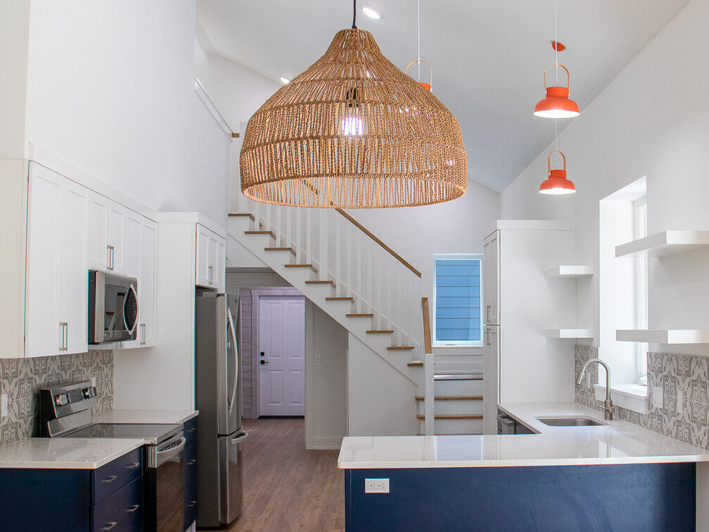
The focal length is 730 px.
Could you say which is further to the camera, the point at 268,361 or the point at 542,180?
the point at 268,361

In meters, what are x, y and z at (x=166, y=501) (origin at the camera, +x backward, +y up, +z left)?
(-4.22, -1.33, 1.05)

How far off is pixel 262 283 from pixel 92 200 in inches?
202

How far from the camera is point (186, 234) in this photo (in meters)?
5.09

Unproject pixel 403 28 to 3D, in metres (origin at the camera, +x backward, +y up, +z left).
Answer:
(-5.56, 1.82, -0.38)

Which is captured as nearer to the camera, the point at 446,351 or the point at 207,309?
the point at 207,309

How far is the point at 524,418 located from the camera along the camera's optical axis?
464cm

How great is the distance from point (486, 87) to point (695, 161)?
2625mm

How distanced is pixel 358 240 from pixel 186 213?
289cm

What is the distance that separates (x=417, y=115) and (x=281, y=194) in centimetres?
76

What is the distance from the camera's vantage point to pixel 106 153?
14.3 feet

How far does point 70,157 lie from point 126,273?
0.88 metres

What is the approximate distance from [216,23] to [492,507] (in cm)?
614

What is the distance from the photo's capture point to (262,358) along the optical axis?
37.3 ft

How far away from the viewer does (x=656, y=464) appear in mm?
3350

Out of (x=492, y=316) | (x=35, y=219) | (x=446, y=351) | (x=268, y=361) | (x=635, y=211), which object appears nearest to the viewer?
(x=35, y=219)

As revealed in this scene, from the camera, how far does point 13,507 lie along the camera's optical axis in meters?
3.29

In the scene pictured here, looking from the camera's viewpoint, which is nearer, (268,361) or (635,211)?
(635,211)

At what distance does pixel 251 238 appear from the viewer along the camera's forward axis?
7582mm

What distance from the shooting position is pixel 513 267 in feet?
18.3

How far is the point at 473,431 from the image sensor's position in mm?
7009

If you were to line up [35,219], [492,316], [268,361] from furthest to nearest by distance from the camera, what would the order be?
[268,361] → [492,316] → [35,219]

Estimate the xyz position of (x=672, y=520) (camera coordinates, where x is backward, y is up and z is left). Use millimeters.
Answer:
(-3348, -1225, -1529)
